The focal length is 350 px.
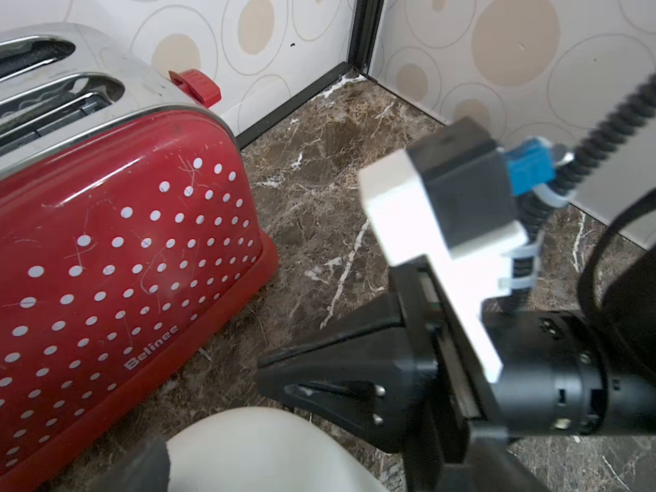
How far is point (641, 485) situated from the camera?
29.7cm

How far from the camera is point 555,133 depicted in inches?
19.35

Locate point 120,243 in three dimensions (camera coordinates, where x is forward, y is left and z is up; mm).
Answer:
(188, 115, 1)

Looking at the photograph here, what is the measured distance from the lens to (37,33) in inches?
8.86

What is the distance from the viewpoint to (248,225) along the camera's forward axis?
27.8 centimetres

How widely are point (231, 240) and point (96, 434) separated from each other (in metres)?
0.170

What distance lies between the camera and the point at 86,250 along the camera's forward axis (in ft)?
0.575

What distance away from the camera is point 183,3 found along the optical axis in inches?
13.04

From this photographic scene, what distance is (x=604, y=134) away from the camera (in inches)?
4.49

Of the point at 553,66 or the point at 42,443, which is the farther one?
the point at 553,66

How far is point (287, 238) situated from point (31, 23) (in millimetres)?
258

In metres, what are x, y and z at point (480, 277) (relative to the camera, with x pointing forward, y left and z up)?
(0.134, -0.058, -0.012)

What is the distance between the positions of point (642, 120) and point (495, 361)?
3.60 inches

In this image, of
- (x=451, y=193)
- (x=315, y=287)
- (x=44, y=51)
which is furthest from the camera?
(x=315, y=287)

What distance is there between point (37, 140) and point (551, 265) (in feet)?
1.530

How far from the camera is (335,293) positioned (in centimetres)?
35.6

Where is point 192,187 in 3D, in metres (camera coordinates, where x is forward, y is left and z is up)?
(0.210, 0.083, 0.033)

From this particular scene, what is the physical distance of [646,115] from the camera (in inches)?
4.26

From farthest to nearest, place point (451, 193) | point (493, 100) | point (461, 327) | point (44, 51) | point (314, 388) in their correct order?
1. point (493, 100)
2. point (44, 51)
3. point (314, 388)
4. point (461, 327)
5. point (451, 193)

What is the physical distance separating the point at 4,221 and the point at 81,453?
205 millimetres

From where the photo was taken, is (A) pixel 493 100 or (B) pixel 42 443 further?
(A) pixel 493 100

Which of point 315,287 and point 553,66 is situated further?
point 553,66

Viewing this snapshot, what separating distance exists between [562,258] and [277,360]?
38.2 centimetres
